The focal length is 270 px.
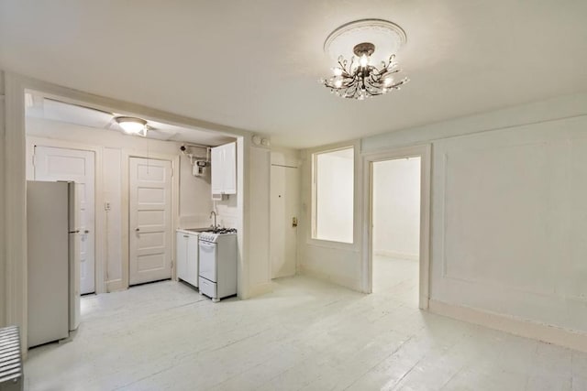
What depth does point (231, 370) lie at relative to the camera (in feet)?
7.17

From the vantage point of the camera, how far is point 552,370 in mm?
2211

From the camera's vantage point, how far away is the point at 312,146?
489 cm

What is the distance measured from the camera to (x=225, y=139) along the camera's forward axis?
4.69 metres

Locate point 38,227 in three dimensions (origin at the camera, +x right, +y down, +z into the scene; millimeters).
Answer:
(-2422, 304, 2525)

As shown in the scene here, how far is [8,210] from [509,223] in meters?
4.75

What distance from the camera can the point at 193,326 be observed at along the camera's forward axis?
2.96 m

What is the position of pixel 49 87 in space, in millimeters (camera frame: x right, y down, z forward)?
(-2176, -964, 2371)

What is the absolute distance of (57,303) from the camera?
2.61m

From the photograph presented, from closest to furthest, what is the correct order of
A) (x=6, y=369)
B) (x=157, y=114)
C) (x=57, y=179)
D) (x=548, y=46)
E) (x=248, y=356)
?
(x=6, y=369) → (x=548, y=46) → (x=248, y=356) → (x=157, y=114) → (x=57, y=179)

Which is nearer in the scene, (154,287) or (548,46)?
(548,46)

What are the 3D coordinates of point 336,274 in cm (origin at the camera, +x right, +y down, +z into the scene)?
(73, 135, 457)

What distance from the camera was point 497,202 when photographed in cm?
297

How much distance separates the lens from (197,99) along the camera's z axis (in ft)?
8.84

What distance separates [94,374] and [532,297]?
4104 mm

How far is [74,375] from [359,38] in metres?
3.22

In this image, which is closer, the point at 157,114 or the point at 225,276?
the point at 157,114

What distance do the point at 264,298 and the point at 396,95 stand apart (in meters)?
3.10

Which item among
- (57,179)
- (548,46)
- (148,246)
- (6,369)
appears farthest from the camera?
(148,246)

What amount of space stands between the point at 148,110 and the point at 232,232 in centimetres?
198

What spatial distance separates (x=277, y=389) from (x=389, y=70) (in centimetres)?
249

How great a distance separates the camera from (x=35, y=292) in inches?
98.0

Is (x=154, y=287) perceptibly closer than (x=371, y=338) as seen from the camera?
No
